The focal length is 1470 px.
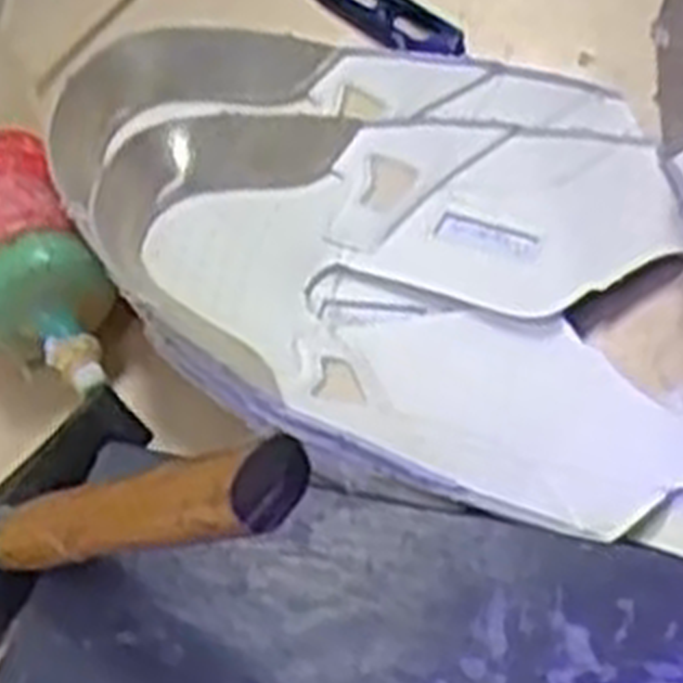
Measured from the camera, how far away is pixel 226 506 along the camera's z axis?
0.319 meters

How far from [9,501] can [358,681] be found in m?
0.119

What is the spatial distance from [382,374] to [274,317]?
41 mm

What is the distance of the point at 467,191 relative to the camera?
0.503 metres

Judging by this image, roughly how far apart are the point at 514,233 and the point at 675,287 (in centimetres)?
5.7

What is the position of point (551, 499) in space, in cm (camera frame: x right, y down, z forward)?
(6.0, 4.5, 41.9)

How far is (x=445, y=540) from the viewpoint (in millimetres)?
406

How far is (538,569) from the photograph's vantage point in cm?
39.6

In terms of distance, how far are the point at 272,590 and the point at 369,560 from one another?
1.10 inches

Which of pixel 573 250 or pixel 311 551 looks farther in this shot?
pixel 573 250

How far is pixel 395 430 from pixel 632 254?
0.333 ft

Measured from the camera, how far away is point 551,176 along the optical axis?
502 millimetres

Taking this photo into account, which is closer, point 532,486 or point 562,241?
point 532,486

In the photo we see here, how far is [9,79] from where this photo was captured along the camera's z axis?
1.716 ft

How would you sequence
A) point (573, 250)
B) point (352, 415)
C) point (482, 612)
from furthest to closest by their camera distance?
point (573, 250) → point (352, 415) → point (482, 612)

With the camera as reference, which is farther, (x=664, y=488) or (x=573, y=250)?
(x=573, y=250)

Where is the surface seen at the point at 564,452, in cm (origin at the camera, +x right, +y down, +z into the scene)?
(6.6, 3.3, 43.4)

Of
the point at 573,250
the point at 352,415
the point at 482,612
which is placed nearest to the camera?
the point at 482,612

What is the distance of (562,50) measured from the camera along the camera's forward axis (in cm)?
55.5

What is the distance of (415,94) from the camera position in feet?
1.735

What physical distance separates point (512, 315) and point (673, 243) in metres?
0.057

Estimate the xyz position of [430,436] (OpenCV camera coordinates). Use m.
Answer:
(0.026, 0.028, 0.435)

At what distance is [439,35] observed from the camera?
55.4cm
